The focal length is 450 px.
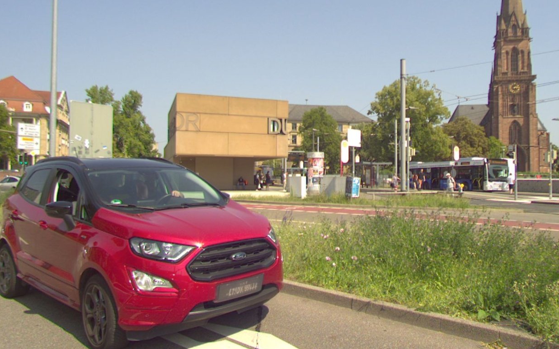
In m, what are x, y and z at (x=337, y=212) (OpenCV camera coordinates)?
(2.27, 1.44, 17.54)

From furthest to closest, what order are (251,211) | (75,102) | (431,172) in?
1. (431,172)
2. (75,102)
3. (251,211)

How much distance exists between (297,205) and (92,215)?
17646 millimetres

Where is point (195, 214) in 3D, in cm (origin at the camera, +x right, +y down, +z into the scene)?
(-74, 34, 416)

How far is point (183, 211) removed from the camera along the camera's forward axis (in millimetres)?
4219

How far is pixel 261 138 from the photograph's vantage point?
37748 millimetres

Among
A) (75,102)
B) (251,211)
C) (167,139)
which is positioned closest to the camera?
(251,211)

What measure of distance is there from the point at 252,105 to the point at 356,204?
778 inches

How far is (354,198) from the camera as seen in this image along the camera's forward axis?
66.6 feet

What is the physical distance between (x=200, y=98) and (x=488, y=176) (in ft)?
78.5

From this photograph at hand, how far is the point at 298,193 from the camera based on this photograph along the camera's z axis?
23.9 meters

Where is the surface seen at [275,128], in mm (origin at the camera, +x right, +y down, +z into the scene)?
(-317, -3779, 38352)

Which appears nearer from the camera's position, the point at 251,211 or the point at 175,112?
the point at 251,211

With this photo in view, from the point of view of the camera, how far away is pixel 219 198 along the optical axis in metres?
5.08

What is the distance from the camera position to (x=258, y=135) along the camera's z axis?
124ft

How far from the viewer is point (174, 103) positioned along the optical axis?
37.0m

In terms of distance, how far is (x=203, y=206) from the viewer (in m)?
4.47

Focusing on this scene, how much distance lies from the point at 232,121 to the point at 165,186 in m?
31.5

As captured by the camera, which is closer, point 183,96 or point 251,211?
point 251,211

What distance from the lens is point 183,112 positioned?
36029 mm

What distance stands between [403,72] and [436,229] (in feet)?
56.1

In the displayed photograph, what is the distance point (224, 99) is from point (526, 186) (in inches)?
1216

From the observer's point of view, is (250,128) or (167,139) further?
(167,139)
